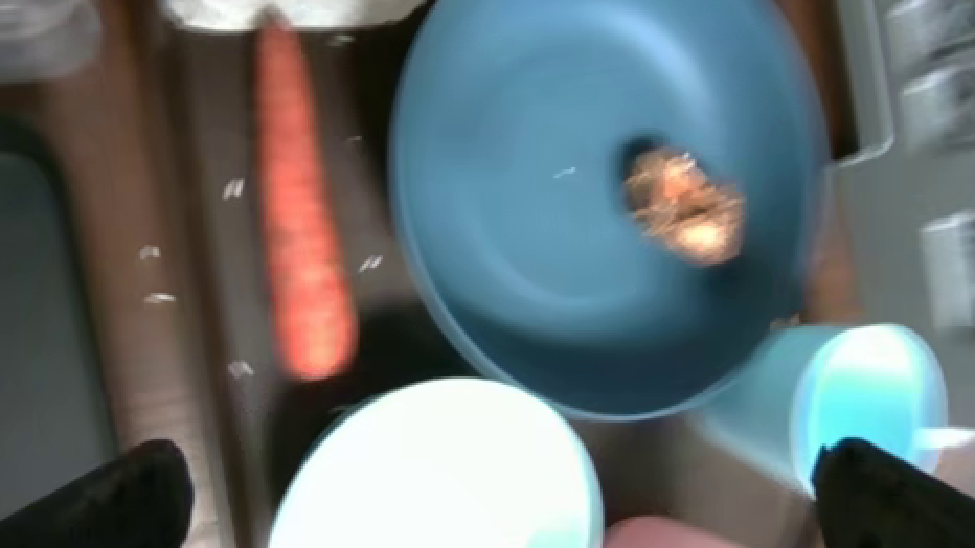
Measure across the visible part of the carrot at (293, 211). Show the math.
Actual size: about 12.9 cm
Edges: (259, 33), (325, 378)
Apparent size = sqrt((325 - 259)^2 + (378 - 33)^2) = 351 px
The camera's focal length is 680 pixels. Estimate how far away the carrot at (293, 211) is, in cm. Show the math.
Distance from the camera = focal length * actual size / apparent size = 680 * 12.9 / 351 = 25.0 cm
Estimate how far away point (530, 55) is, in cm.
30.4
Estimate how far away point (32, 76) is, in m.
0.223
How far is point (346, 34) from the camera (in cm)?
27.2
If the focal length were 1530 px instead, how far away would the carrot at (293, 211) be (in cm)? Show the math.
Distance from the camera = focal length * actual size / apparent size = 1530 * 12.9 / 351 = 56.2 cm
